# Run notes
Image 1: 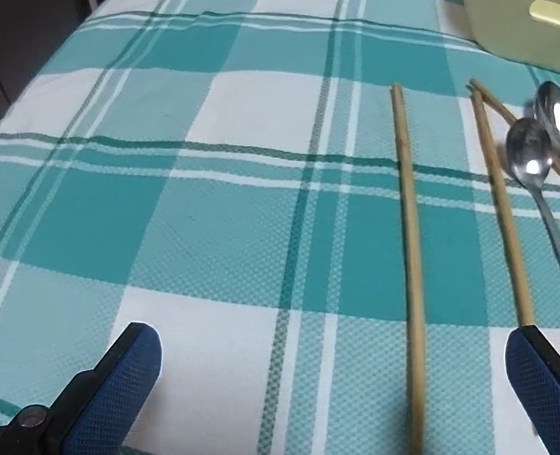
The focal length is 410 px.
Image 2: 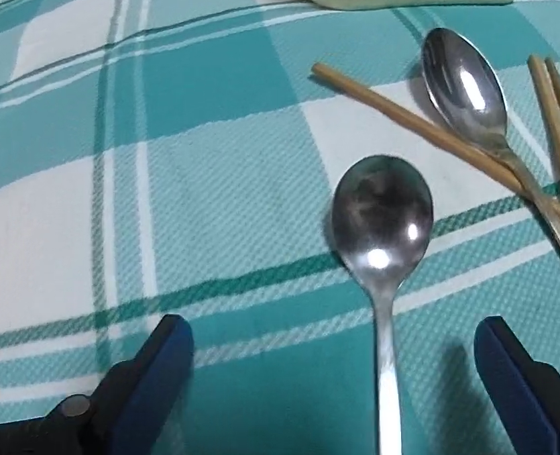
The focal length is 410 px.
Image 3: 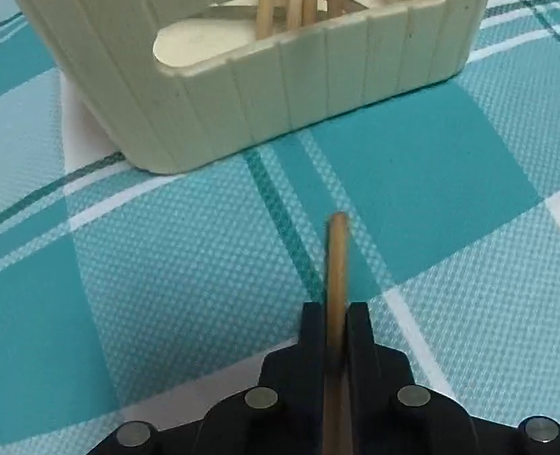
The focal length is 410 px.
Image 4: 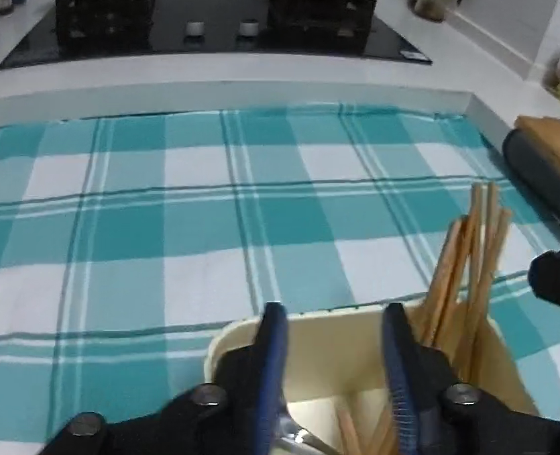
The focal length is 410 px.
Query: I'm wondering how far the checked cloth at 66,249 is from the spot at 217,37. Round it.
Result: Around 17in.
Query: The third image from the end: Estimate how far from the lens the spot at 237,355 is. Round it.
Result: Around 5in.
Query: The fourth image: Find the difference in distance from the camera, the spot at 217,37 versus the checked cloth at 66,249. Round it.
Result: Around 10in.
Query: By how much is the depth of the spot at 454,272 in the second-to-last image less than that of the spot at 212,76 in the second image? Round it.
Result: 3in.
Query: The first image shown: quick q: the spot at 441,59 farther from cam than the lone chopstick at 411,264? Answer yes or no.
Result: Yes.
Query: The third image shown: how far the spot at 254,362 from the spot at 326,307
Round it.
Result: Around 1in.
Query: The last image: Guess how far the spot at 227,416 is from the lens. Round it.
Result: Around 3in.
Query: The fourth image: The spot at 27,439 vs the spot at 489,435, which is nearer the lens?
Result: The spot at 489,435.
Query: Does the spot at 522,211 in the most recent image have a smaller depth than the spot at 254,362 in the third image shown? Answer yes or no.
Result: No.
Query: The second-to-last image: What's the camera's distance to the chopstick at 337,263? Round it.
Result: Around 5in.
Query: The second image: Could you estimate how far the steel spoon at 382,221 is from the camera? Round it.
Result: Around 5in.
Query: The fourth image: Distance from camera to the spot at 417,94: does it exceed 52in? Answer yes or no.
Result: No.
